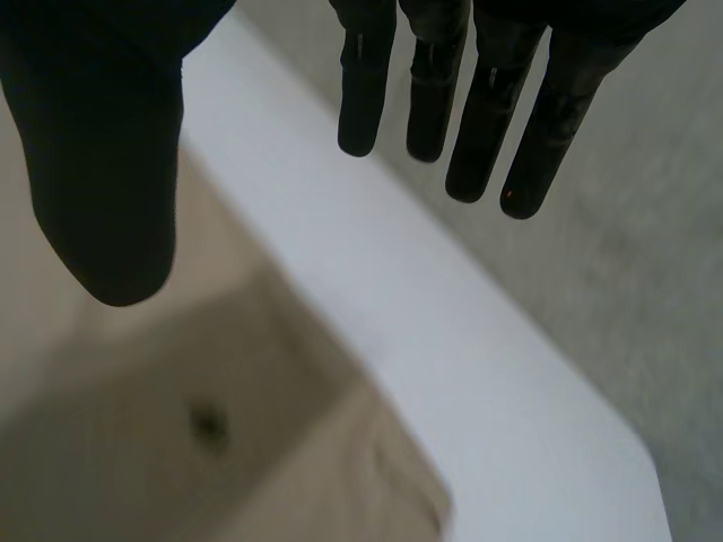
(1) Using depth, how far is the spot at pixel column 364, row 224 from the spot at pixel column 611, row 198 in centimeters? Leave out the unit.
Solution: 33.7
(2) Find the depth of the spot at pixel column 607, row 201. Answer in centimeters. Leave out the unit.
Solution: 58.6
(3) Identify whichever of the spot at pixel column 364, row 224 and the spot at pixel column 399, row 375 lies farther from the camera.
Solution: spot at pixel column 364, row 224
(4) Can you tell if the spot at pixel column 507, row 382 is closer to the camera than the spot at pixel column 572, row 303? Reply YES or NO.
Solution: YES
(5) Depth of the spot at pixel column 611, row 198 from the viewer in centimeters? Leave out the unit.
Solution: 58.2
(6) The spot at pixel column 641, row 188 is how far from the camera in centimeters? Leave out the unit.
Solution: 56.5
